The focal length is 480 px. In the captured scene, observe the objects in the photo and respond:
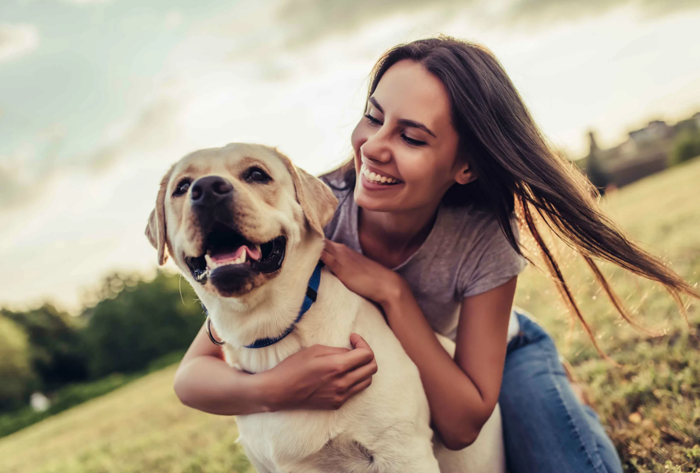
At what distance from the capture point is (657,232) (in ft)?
27.5

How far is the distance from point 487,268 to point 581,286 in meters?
0.76

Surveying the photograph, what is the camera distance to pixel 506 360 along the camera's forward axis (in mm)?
2975

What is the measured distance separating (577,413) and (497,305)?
76 centimetres

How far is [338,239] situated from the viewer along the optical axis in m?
2.79

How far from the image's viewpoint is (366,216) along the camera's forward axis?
2.74m

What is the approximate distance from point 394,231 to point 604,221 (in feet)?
3.45

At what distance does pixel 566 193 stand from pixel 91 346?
34.2 meters

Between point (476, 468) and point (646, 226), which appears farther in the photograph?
point (646, 226)

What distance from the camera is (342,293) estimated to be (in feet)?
7.04

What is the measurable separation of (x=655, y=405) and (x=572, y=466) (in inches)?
31.0

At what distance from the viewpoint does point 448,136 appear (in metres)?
2.33

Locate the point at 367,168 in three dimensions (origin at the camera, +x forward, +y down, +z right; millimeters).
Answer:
(2322, -327, 86)

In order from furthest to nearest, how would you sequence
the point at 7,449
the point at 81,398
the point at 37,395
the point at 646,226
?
the point at 37,395 > the point at 81,398 > the point at 7,449 > the point at 646,226

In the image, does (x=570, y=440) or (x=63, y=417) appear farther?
(x=63, y=417)

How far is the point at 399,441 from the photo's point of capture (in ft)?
6.39

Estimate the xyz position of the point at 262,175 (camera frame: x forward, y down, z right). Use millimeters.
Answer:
(2201, -281, -399)

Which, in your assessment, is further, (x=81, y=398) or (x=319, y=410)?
(x=81, y=398)

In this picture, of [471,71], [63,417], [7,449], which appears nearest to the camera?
[471,71]

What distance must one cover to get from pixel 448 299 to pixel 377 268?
1.71 feet

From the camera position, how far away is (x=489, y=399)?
2299 mm

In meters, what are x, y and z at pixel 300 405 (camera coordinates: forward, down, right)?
(2.01, 0.71, -0.21)

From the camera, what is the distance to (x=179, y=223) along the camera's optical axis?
2.10 m
